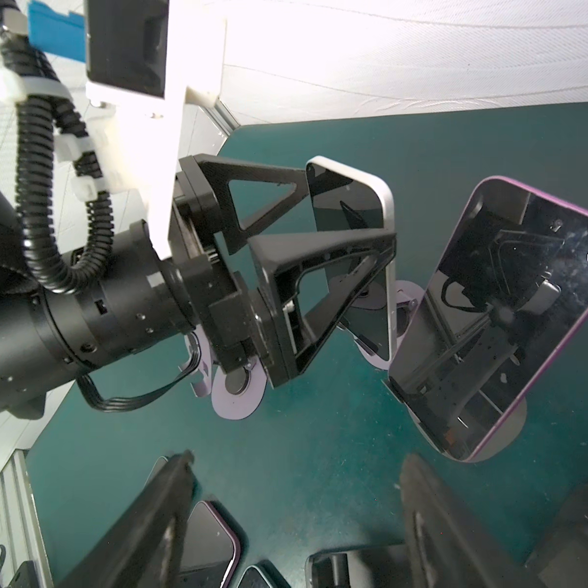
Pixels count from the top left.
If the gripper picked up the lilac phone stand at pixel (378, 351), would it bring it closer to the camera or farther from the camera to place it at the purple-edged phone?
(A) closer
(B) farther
(A)
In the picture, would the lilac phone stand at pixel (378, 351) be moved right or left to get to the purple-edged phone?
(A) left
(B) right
(B)
